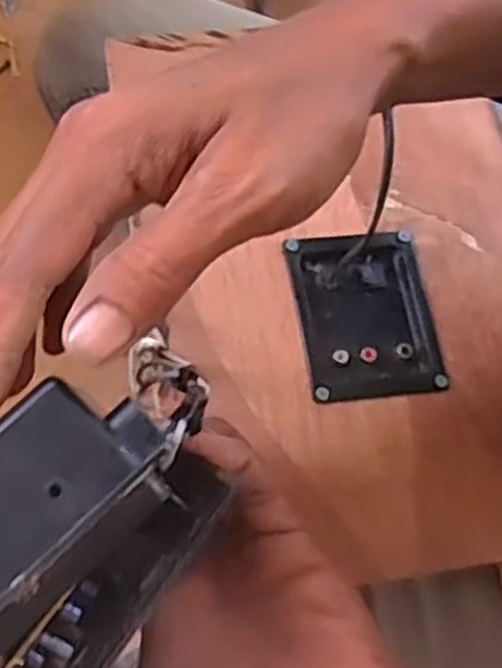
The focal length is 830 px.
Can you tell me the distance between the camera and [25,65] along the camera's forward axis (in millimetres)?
659

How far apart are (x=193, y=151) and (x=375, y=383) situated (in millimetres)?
265

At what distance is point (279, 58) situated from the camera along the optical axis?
0.249m

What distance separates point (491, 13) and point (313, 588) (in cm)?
21.8

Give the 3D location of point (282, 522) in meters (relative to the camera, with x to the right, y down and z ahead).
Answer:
(0.011, 0.074, 0.346)

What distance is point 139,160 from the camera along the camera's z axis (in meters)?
0.230

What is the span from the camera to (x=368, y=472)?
0.458 m

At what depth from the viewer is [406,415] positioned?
46.9 centimetres

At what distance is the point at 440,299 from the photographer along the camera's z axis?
1.626 feet

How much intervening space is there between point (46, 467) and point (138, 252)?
2.74 inches

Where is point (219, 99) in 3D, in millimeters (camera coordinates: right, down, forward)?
(-9, -67, 232)

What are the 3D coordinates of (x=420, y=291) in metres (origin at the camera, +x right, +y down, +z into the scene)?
(0.095, -0.027, 0.494)

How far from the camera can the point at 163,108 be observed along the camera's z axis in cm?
22.9

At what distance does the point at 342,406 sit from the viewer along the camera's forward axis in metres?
0.463

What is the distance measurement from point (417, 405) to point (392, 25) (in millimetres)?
250

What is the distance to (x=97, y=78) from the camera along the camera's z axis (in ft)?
1.741
